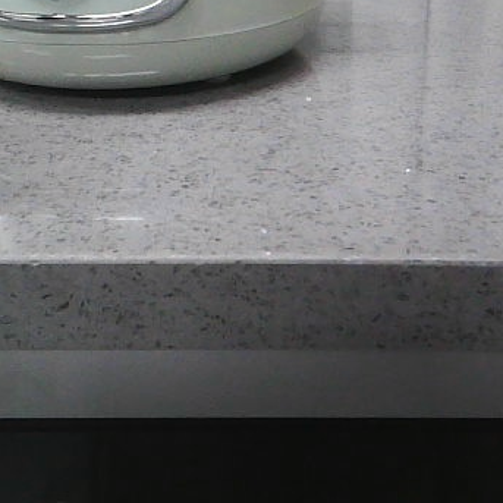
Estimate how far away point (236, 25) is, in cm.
37.0
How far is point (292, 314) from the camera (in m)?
0.259
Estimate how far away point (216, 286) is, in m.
0.254
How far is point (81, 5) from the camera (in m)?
0.334
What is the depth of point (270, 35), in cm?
38.9
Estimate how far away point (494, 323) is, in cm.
26.0
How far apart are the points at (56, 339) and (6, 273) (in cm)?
3.1
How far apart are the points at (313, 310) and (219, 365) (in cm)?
5.9
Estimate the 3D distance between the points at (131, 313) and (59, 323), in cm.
2.7
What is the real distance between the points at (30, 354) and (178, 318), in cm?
7.4
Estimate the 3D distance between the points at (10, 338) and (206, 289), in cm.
7.5
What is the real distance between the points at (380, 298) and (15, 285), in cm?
12.9
